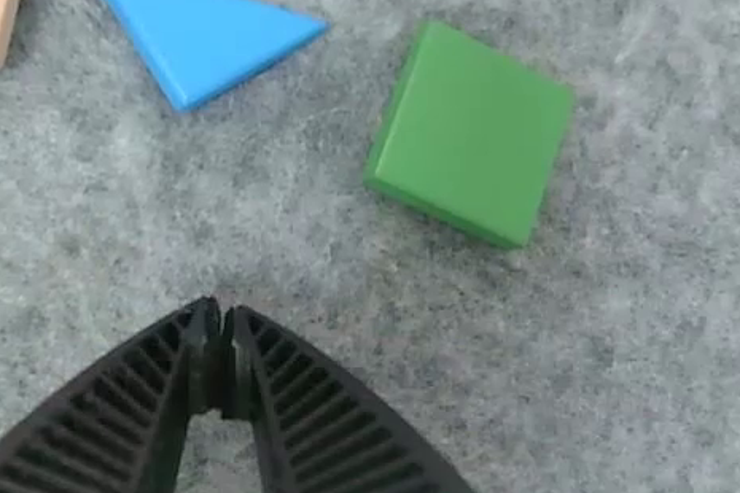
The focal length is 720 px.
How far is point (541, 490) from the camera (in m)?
0.149
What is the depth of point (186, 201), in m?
0.141
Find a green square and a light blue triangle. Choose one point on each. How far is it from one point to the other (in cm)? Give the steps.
Green square: at (471, 134), depth ~ 14.4 cm
Light blue triangle: at (201, 34), depth ~ 13.7 cm
Offset in the image plane ~ 5.7 cm
Depth offset = 14.4 - 13.7 = 0.7 cm
Straight-line distance = sqrt(offset in the image plane**2 + depth offset**2) = sqrt(5.7**2 + 0.7**2) = 5.7 cm
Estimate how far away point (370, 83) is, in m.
0.152
